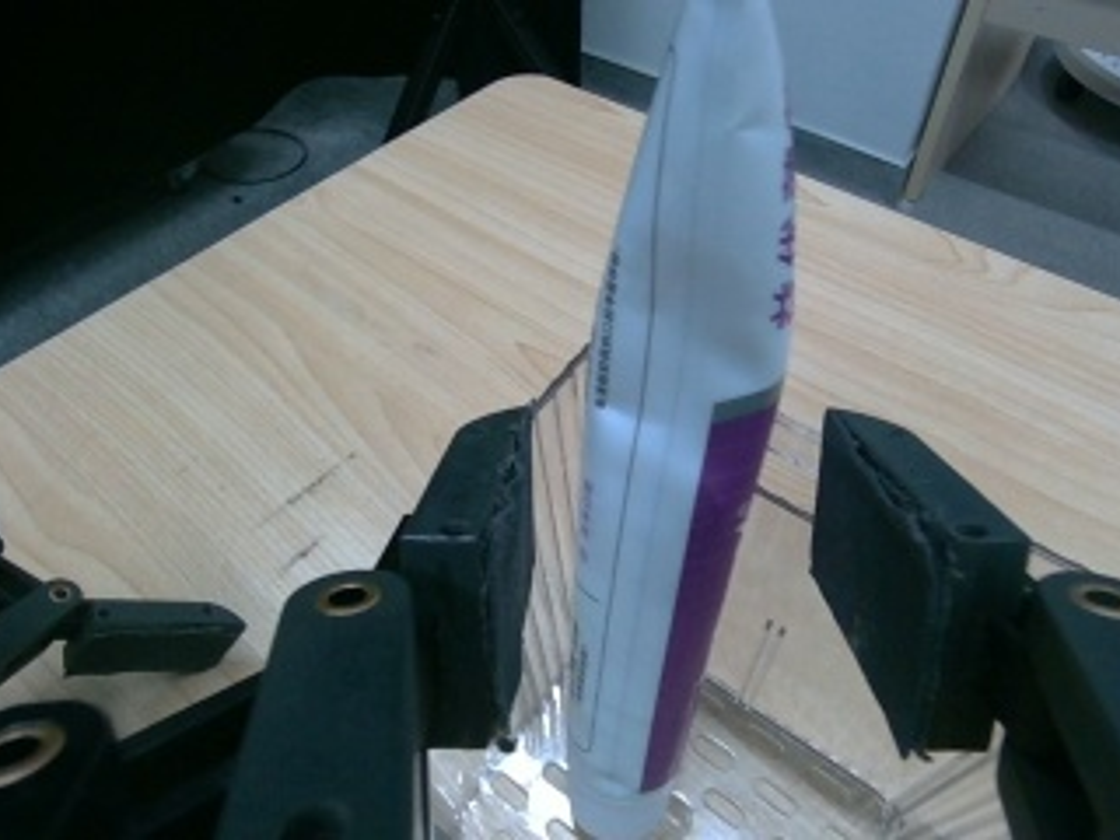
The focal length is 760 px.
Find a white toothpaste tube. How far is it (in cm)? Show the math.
Position in the image: (687, 362)
Edge pixels: (589, 404), (768, 434)
Apparent span = √((768 - 589)² + (434 - 404)²) = 181 px
Actual span ≈ 3.3 cm
Distance from the camera = focal length × actual span / apparent span = 760 × 3.3 / 181 = 13.9 cm
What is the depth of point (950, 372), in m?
0.306
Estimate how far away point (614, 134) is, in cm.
41.9
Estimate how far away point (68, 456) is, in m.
0.279
